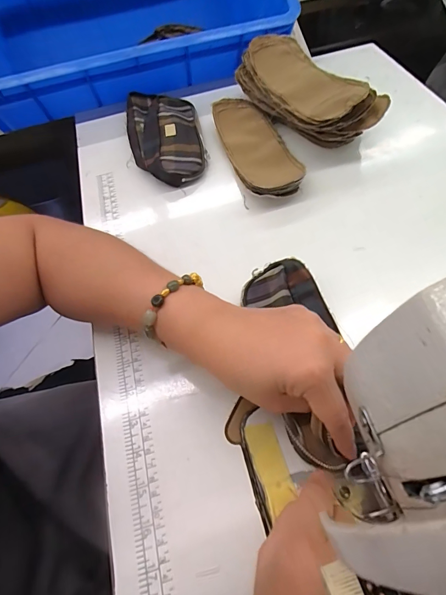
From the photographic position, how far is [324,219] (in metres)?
0.397

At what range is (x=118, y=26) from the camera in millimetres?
691

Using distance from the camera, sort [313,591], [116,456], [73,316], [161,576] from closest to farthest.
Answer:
[313,591]
[161,576]
[116,456]
[73,316]

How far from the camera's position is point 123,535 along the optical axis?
0.862 ft

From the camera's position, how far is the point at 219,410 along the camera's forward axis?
30.1 centimetres

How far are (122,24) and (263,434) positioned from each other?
2.807 feet

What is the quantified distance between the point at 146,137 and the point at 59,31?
449 mm

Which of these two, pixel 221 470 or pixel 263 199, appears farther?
pixel 263 199

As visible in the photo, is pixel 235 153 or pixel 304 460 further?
pixel 235 153

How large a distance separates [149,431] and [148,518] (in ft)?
0.197

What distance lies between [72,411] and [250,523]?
24.2 cm

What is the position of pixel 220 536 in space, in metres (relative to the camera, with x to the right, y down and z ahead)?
(-0.002, 0.171, 0.260)

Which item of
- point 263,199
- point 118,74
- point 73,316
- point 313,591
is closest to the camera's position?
point 313,591

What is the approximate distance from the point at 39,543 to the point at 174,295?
0.925ft

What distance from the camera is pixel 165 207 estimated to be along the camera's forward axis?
1.384 feet

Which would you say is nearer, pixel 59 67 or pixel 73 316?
pixel 73 316

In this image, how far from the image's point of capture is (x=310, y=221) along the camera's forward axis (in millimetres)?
396

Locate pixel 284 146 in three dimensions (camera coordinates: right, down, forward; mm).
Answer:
(83, -202, 442)

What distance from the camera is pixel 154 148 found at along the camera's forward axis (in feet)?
1.440

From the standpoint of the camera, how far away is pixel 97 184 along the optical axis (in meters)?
0.454

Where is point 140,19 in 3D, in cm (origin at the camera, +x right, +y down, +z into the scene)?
(-17.9, -60.9, 69.6)

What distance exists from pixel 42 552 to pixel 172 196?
39.7cm

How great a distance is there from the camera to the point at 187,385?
0.313m
